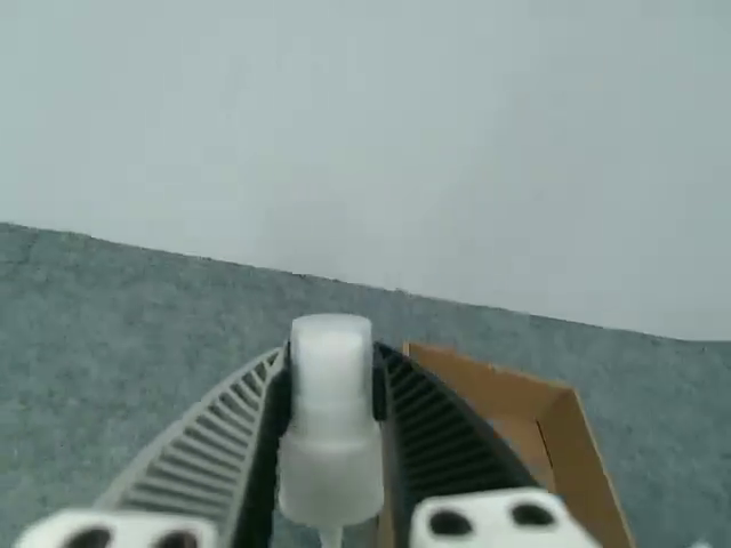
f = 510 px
Operator: What's the depth of pixel (388, 322) in this frame?
A) 0.55 m
B) 0.35 m
Robot: A
Operator: Say how far pixel (247, 96) is from pixel (78, 127).
A) 0.32 m
B) 0.48 m
C) 0.22 m
D) 0.15 m
Robot: D
Operator: am i right that pixel (153, 279) is further from camera than pixel (82, 396)
A) No
B) Yes
Robot: B
